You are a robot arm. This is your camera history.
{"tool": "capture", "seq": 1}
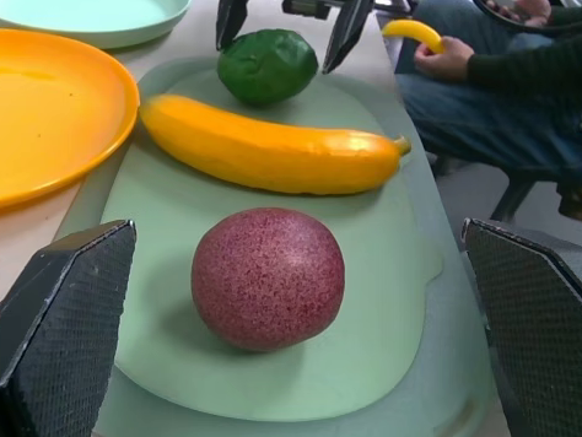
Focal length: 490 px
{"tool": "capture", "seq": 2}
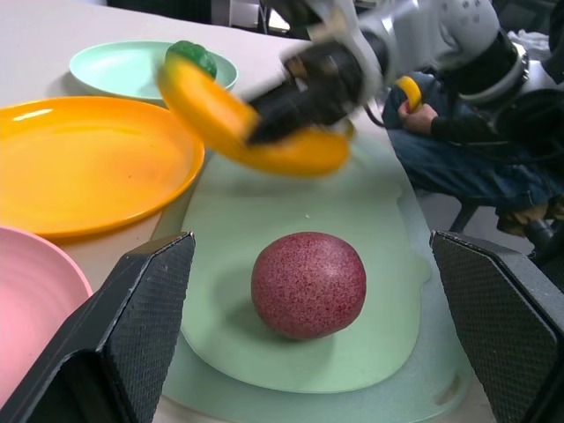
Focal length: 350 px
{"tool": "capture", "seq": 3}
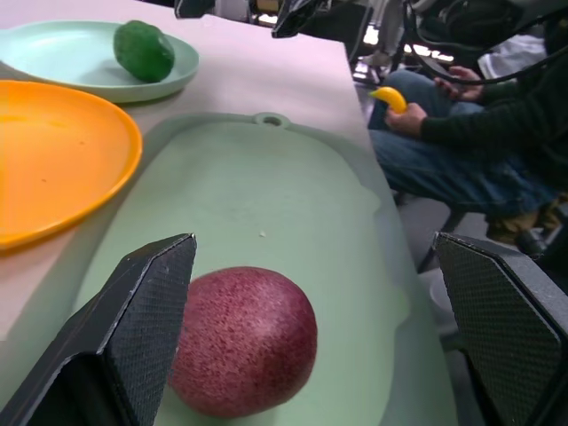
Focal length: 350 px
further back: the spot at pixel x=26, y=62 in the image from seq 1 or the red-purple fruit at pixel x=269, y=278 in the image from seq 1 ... The spot at pixel x=26, y=62 in the image from seq 1.
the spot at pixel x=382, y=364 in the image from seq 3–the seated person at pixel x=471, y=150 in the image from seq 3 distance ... 83 cm.
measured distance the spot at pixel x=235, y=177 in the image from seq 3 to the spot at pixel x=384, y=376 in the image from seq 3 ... 17 cm.
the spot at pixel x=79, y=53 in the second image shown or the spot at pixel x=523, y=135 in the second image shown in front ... The spot at pixel x=523, y=135 in the second image shown.
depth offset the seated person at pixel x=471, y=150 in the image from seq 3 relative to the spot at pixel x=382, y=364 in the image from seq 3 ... 68 cm.
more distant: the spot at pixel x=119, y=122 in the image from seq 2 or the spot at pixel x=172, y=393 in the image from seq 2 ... The spot at pixel x=119, y=122 in the image from seq 2.
